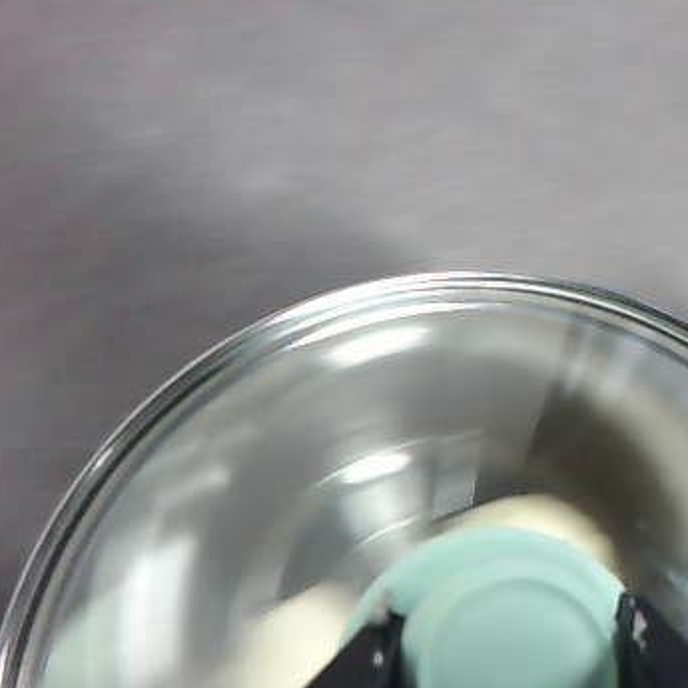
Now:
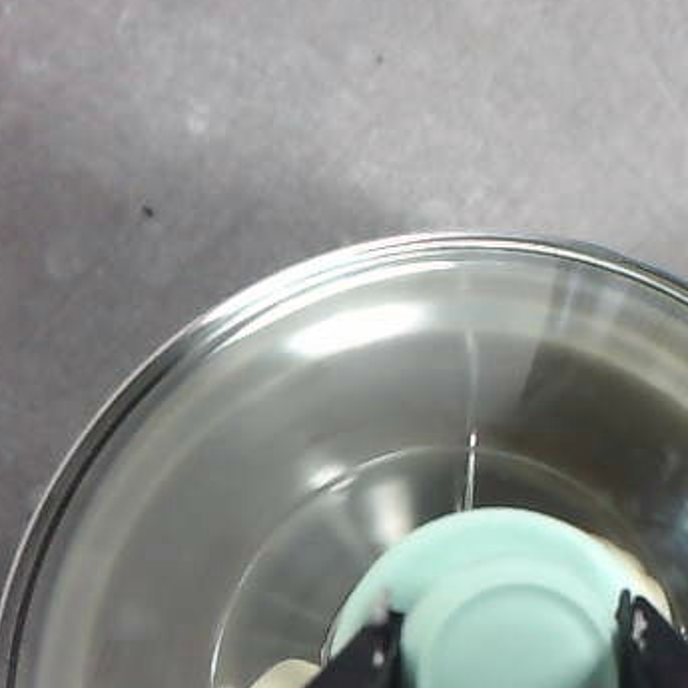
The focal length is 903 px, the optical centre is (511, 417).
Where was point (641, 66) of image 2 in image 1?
[634, 142]
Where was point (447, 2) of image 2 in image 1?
[476, 87]
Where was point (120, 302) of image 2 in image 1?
[202, 319]
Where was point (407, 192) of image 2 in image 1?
[436, 239]
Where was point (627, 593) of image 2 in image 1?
moved
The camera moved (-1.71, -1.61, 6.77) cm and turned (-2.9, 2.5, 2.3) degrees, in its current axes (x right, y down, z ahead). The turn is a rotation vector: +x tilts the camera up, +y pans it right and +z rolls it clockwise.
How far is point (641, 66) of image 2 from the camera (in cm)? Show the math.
Same point in image 1: (634, 142)
Lens distortion: small
Corrected for the turn = (634, 142) rotated by (2.9, -2.5, -2.3) degrees = (584, 89)
Shift in x = 584 - 641 = -57 px
Pixels from centre = 584 - 511 = 73 px
Depth = (focal length · move right - pixels from centre · move ahead) / shift = (903 · (-1.71) - 73 · 6.77) / (-57) = (-1544.13 - 494.21) / (-57) = -2038.34 / (-57) = 35.8 cm
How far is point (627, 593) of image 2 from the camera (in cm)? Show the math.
Same point in image 1: it moved, so can't triangulate
Depth ≈ 12.1 cm
